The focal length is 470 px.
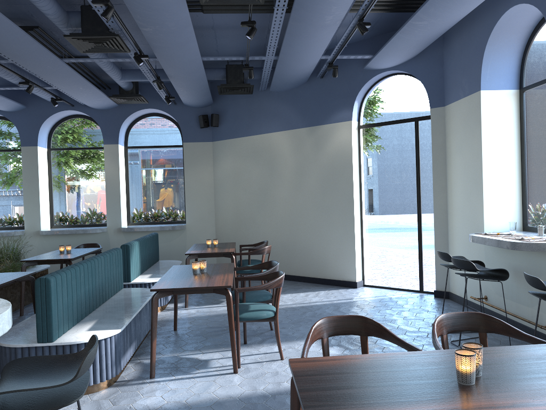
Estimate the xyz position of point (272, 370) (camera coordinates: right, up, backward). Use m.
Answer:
(0.00, -1.44, -4.10)

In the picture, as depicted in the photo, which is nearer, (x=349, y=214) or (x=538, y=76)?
(x=538, y=76)

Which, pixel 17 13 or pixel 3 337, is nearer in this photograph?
pixel 3 337

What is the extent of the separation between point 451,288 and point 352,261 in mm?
1622

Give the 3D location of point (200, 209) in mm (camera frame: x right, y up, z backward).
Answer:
(-1495, -82, -9713)

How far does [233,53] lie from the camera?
7809 millimetres

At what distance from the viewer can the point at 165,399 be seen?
358 centimetres

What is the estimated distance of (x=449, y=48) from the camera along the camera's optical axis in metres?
6.35

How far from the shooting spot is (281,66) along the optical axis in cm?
698

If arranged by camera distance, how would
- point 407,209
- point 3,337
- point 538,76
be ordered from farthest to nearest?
1. point 407,209
2. point 538,76
3. point 3,337

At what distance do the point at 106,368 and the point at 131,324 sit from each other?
0.64m

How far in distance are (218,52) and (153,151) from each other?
3.22 meters

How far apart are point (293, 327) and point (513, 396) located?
3.85 meters

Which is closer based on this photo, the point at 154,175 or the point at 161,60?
the point at 161,60

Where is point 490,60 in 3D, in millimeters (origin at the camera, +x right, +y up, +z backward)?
(2540, 1686, -5527)

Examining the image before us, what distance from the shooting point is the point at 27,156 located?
31.0 ft

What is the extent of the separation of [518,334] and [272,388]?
6.26 feet

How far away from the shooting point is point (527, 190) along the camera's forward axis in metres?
5.57

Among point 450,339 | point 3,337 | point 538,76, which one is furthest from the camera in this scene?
point 538,76

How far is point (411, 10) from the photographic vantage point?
6.00 m

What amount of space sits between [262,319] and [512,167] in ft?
11.7

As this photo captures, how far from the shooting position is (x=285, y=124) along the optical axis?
843cm

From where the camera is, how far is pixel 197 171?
9.70m
